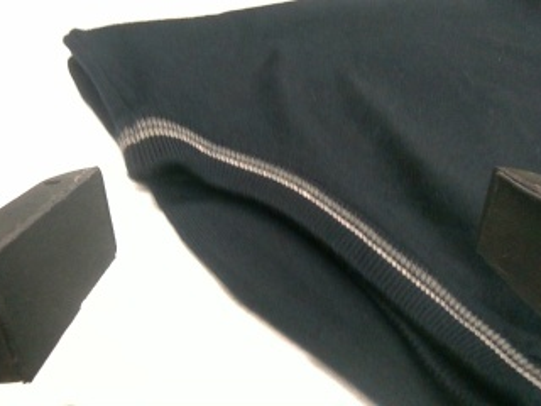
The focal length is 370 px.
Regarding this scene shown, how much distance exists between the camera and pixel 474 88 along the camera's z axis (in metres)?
0.265

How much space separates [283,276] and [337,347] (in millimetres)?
35

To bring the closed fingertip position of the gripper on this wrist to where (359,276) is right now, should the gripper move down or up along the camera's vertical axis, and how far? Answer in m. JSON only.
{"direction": "down", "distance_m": 0.037}

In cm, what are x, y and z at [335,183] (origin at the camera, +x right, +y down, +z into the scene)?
(3.3, -1.0, 18.8)

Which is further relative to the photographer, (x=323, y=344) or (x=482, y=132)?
(x=482, y=132)

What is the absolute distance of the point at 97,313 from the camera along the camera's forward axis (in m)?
0.138

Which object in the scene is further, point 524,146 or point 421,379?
point 524,146

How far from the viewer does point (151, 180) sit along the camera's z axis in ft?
0.577

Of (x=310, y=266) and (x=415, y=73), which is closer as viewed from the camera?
(x=310, y=266)

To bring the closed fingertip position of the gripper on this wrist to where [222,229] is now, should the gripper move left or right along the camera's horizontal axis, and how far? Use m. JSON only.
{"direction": "left", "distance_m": 0.028}

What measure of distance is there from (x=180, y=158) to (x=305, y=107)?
0.091m

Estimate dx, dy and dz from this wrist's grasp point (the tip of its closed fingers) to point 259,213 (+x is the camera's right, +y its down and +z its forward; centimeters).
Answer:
(-1.2, 1.0, 6.5)

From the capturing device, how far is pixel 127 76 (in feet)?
0.627

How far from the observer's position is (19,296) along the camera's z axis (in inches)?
2.40

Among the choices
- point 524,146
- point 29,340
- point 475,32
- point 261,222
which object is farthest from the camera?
point 475,32

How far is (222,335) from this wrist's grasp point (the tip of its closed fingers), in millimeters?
69

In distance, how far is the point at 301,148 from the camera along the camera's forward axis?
7.95 inches

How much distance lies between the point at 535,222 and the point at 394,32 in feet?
0.923

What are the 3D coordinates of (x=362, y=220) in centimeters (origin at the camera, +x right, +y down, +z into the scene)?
(4.4, 0.9, 17.5)

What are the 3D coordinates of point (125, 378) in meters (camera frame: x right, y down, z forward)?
(-0.049, 0.060, 0.126)

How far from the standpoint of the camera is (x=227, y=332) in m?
0.141

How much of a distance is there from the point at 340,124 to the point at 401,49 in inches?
4.59

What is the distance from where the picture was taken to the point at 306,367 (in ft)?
0.450

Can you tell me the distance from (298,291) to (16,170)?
0.466 ft

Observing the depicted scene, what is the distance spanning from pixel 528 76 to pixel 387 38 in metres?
0.116

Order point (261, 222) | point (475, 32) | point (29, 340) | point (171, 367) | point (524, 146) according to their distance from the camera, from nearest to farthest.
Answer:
point (29, 340)
point (171, 367)
point (261, 222)
point (524, 146)
point (475, 32)

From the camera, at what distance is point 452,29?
324 mm
